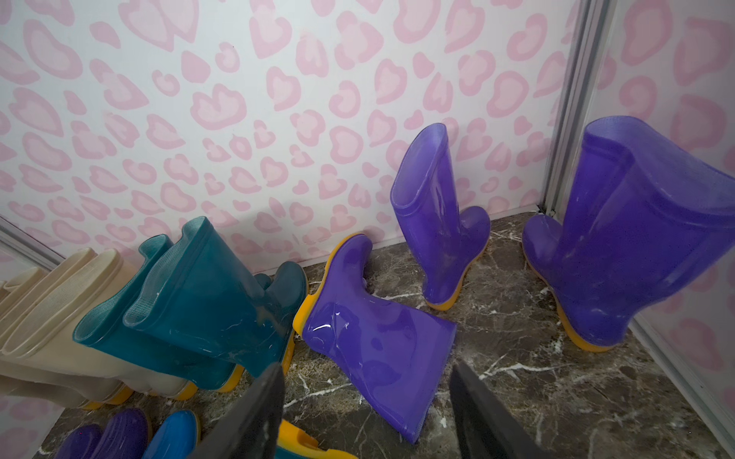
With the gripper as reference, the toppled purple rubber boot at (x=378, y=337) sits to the right.
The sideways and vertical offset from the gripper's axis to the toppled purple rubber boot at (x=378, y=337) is 22 millimeters to the right and 259 millimeters down.
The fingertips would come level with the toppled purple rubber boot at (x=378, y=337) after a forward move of 254 millimeters.
